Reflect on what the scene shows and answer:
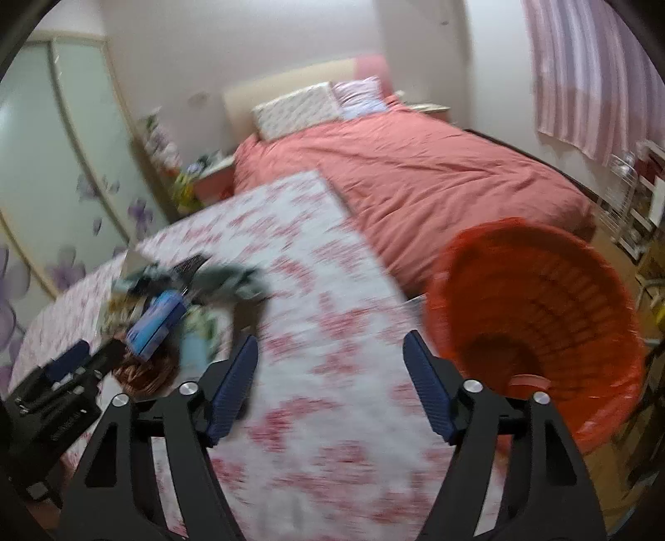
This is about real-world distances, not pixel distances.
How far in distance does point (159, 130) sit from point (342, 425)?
7.711ft

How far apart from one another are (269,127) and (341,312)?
1.95 meters

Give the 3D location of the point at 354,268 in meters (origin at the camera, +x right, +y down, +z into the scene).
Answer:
(0.022, -0.003, 0.259)

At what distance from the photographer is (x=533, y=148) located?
5.659ft

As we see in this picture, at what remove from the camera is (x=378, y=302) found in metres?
0.22

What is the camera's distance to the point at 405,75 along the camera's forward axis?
191.9cm

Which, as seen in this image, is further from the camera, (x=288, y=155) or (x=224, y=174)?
(x=224, y=174)

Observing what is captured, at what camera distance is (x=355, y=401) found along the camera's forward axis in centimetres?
16.3

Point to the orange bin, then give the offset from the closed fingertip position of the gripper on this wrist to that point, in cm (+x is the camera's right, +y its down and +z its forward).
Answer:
(536, 316), offset (31.9, 3.6, 17.6)

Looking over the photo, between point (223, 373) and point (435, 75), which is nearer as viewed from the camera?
point (223, 373)

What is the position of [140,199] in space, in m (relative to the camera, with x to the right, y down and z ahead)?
(-1.559, -0.580, 1.588)

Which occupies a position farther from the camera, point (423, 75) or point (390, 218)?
point (423, 75)

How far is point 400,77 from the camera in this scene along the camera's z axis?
192.6 cm

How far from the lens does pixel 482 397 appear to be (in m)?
0.06

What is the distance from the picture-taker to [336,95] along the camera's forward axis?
178.3cm

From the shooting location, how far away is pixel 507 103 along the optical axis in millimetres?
1732

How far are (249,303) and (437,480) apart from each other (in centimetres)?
23.0

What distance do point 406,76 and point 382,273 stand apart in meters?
2.65
